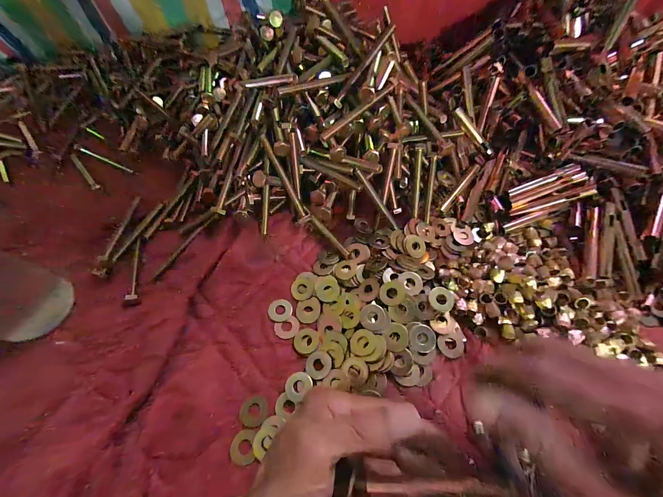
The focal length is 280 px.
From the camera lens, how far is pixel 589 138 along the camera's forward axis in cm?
32.2

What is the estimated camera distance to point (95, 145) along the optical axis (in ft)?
1.45

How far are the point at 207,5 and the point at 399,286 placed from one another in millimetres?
495

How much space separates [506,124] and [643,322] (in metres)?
0.25

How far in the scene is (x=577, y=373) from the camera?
144 mm

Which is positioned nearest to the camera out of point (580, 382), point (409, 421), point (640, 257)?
point (580, 382)

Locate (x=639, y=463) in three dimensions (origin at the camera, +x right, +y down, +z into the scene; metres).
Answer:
(0.132, 0.092, 0.121)

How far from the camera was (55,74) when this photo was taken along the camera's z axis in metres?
0.44

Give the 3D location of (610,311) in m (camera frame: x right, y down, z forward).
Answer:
(0.257, 0.059, 0.259)

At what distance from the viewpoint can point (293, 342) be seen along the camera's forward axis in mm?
274

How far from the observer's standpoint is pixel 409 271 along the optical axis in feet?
0.94

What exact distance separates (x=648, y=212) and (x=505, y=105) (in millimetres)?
185

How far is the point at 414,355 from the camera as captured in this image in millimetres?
262

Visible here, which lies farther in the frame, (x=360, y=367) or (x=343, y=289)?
(x=343, y=289)

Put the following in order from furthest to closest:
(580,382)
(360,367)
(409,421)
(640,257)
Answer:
(640,257) > (360,367) > (409,421) > (580,382)

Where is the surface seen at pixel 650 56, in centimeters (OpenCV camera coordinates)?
(34.0, -20.4, 30.1)

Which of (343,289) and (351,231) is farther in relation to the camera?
(351,231)

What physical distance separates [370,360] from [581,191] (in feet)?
0.96

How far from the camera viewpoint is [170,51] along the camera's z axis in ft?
1.38

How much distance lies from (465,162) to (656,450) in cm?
30.2

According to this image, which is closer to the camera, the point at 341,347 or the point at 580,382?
the point at 580,382

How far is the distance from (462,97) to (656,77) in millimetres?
192

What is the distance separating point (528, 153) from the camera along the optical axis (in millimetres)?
328
